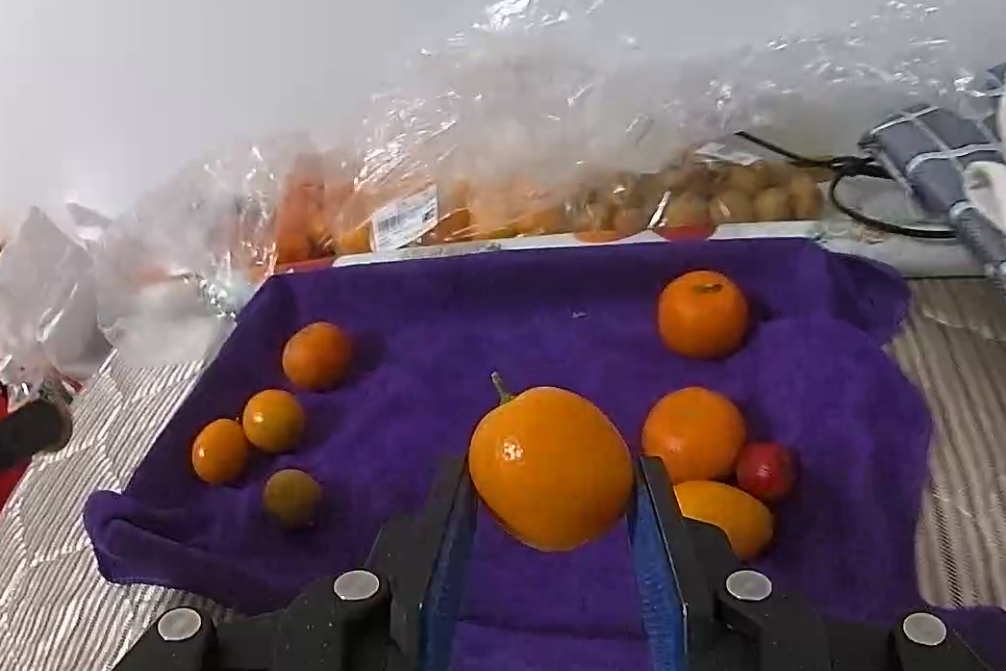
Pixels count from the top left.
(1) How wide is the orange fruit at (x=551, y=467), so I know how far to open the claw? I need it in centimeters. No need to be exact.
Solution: 3 cm.
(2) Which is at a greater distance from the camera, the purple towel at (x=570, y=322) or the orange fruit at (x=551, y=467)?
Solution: The purple towel.
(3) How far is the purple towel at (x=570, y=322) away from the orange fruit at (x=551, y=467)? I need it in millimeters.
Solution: 212 mm.
